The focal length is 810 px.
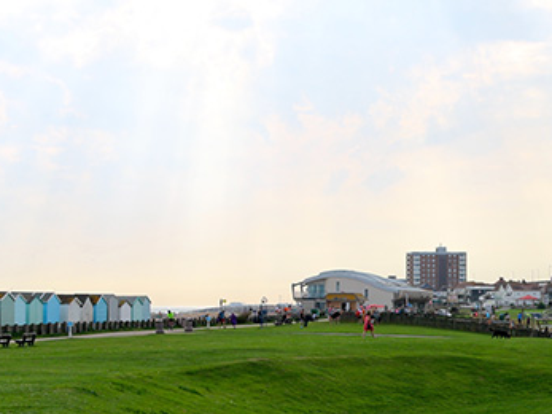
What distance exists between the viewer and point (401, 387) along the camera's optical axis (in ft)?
133

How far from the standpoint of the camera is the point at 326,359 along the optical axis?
43.2 m

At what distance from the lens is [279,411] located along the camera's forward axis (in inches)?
1289

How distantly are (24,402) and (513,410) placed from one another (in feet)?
75.6

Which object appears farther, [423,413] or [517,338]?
[517,338]

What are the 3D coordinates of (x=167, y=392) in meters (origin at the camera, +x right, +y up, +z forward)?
(-3.97, -6.84, 29.81)

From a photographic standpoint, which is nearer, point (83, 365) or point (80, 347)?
point (83, 365)

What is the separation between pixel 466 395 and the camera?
4038 cm

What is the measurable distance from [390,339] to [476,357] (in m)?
9.89

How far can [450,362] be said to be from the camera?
4585 cm

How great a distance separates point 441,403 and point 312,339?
18053mm

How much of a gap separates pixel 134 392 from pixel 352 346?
24.0 m

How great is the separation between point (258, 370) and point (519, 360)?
18.1m

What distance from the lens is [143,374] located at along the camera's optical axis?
32.5 m

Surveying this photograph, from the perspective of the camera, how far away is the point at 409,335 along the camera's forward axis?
67.9m

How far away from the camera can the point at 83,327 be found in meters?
76.2

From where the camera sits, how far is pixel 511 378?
43.8m

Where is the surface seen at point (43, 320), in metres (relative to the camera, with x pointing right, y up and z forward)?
(-21.08, -10.47, 75.07)

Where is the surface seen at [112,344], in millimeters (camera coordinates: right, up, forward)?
(-9974, -8467, 49962)

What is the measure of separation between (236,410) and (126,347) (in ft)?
57.9

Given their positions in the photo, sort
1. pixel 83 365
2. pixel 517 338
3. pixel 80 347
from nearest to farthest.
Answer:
pixel 83 365, pixel 80 347, pixel 517 338

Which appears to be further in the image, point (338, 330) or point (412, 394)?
point (338, 330)

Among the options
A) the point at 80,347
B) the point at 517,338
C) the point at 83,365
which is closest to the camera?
the point at 83,365
